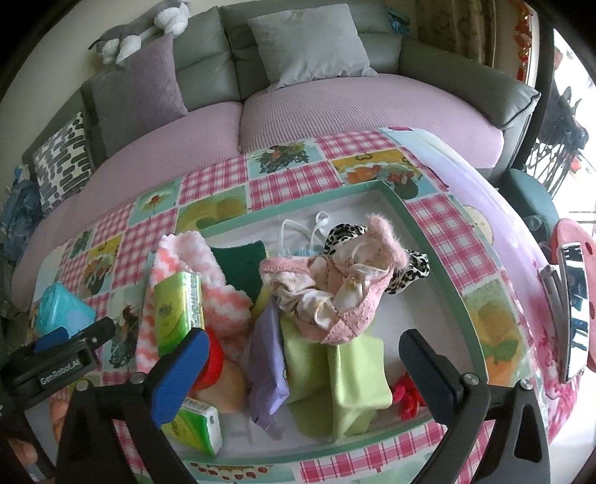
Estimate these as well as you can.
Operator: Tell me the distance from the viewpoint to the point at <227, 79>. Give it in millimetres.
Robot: 667 millimetres.
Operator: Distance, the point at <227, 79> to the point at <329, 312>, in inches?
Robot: 39.0 inches.
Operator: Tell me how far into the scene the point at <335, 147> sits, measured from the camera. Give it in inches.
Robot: 13.5 inches.
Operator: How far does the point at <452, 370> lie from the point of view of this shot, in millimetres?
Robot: 66 millimetres.
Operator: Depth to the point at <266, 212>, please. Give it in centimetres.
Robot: 24.1 centimetres.
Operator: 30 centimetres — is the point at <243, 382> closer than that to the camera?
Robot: Yes.
